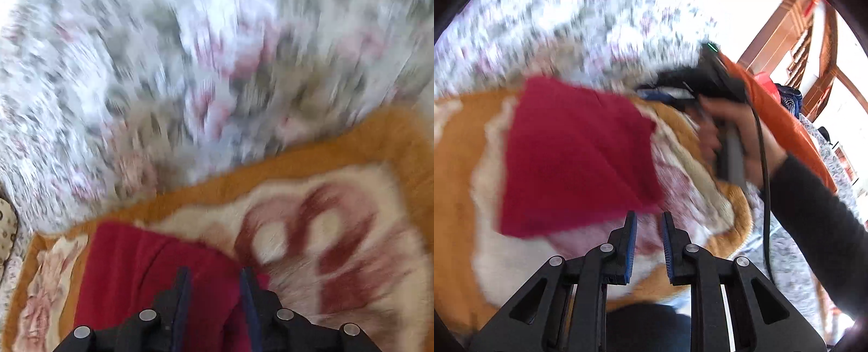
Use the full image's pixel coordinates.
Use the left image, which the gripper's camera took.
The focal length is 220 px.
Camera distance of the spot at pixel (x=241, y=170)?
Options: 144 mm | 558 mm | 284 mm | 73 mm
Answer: 284 mm
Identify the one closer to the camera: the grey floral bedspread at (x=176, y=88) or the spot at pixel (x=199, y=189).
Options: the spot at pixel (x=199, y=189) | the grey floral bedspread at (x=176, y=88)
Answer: the grey floral bedspread at (x=176, y=88)
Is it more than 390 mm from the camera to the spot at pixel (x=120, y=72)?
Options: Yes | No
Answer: No
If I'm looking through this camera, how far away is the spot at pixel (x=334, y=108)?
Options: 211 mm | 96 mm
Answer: 211 mm
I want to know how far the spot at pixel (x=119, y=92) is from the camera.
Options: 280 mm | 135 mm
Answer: 280 mm
